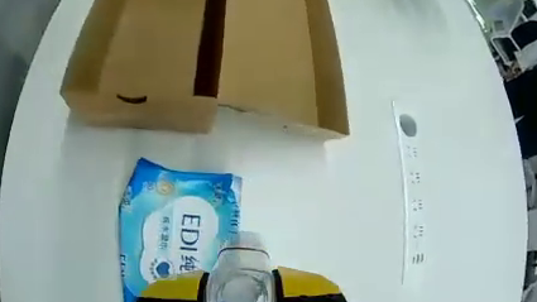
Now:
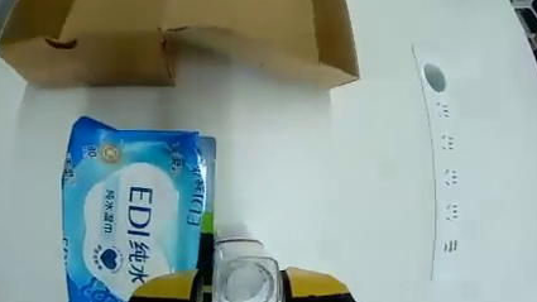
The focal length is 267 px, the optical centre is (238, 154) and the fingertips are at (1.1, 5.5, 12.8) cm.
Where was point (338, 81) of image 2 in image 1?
[333, 136]
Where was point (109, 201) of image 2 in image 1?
[165, 225]
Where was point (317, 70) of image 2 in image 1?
[318, 131]
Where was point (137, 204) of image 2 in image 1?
[187, 227]
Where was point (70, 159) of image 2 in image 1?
[129, 191]
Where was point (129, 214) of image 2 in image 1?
[181, 234]
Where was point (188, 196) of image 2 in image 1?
[227, 221]
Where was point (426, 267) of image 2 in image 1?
[398, 274]
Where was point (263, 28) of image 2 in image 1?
[281, 96]
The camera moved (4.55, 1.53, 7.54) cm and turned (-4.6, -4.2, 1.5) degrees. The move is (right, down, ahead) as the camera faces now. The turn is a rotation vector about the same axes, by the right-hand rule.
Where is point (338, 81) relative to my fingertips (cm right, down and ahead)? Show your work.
Match in image 1: (333, 136)
Lens distortion: too large to triangulate
Depth ≈ 21.1 cm
Right of the camera ≈ 8.6 cm
Down from the camera ≈ -6.3 cm
From the fingertips = (right, down, depth) − fingertips = (8.6, -6.3, 21.1) − (1.1, 5.5, 12.8) = (7.5, -11.8, 8.3) cm
Would closing now pinch that exact spot? no
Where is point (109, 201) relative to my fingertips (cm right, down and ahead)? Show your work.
Match in image 1: (165, 225)
Lens distortion: too large to triangulate
Depth ≈ 18.2 cm
Right of the camera ≈ -9.7 cm
Down from the camera ≈ 3.5 cm
From the fingertips = (right, down, depth) − fingertips = (-9.7, 3.5, 18.2) − (1.1, 5.5, 12.8) = (-10.8, -2.0, 5.4) cm
Would closing now pinch that exact spot? no
